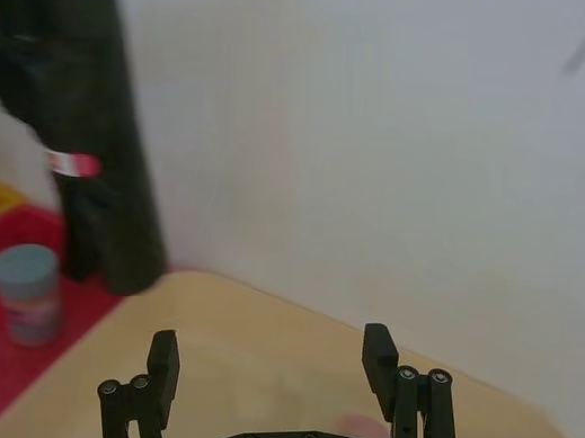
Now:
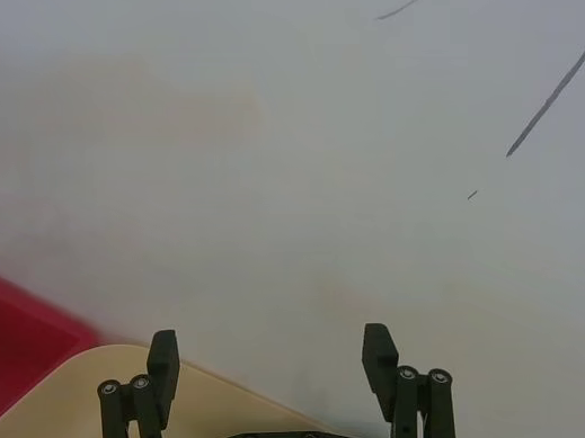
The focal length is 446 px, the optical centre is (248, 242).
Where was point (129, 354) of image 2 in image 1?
[196, 283]
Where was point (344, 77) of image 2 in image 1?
[421, 7]
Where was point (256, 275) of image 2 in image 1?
[324, 198]
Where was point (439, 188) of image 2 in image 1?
[501, 106]
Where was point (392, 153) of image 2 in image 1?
[461, 76]
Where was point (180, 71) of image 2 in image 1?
[268, 8]
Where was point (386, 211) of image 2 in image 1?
[451, 130]
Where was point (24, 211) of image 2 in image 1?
hidden
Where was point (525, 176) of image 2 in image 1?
[581, 90]
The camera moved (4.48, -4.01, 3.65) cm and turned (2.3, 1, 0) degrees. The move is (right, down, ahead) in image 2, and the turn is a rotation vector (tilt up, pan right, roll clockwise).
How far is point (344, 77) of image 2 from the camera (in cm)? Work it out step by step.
Match in image 1: (421, 7)
Lens distortion: small
Without the rotation = (421, 7) rotated by (-2.3, -1, 0) degrees = (409, 31)
Shift in x = 409 - 344 = 65 px
Pixels from centre = 409 - 248 = 161 px
Depth = (focal length × move right - pixels from centre × move ahead) / shift = (446 × 4.48 - 161 × 3.65) / 65 = (1998.08 - 587.65) / 65 = 1410.43 / 65 = 21.7 cm
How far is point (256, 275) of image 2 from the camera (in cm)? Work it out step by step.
Match in image 1: (324, 198)
Lens distortion: small
Without the rotation = (324, 198) rotated by (-2.3, -1, 0) degrees = (316, 216)
Shift in x = 316 - 256 = 60 px
Pixels from centre = 316 - 248 = 68 px
Depth = (focal length × move right - pixels from centre × move ahead) / shift = (446 × 4.48 - 68 × 3.65) / 60 = (1998.08 - 248.2) / 60 = 1749.88 / 60 = 29.2 cm
